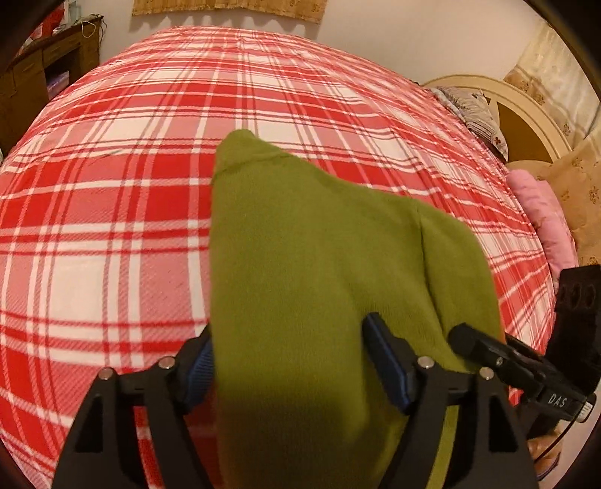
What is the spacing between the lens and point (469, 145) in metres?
0.527

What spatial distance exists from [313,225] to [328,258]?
0.021m

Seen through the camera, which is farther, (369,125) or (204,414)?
(369,125)

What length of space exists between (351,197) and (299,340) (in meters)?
0.111

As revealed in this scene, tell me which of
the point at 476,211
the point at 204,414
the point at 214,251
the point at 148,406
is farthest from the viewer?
the point at 476,211

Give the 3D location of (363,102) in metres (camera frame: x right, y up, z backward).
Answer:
(0.128, 0.277, -0.334)

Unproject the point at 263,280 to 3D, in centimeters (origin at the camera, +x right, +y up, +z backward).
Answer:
(-1.3, -1.0, -10.1)

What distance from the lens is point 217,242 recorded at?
115mm

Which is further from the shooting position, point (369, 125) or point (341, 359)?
point (369, 125)

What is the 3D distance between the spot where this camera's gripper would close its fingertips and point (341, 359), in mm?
47

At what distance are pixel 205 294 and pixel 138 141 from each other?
0.487 feet

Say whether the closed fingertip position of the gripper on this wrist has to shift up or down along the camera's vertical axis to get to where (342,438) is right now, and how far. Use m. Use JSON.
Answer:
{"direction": "down", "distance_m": 0.039}

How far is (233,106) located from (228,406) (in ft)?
0.869

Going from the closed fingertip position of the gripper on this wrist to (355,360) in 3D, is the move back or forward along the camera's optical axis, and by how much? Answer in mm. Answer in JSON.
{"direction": "back", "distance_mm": 37}

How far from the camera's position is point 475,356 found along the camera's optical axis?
10.6 cm

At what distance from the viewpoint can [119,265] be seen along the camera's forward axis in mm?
97

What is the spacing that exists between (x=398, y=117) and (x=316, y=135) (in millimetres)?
290

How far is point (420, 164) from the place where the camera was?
0.270 meters

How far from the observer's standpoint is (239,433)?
67mm

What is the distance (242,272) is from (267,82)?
32.5 cm

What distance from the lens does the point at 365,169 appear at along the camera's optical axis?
0.220 m

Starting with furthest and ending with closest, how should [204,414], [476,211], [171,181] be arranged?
[476,211], [171,181], [204,414]

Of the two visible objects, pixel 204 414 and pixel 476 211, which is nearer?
pixel 204 414

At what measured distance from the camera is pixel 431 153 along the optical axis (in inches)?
13.23

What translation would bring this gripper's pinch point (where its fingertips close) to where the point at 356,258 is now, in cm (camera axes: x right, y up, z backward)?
(3.7, 3.4, 0.0)

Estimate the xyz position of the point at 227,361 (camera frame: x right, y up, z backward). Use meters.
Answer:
(-0.026, -0.041, -0.082)

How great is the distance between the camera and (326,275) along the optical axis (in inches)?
4.42
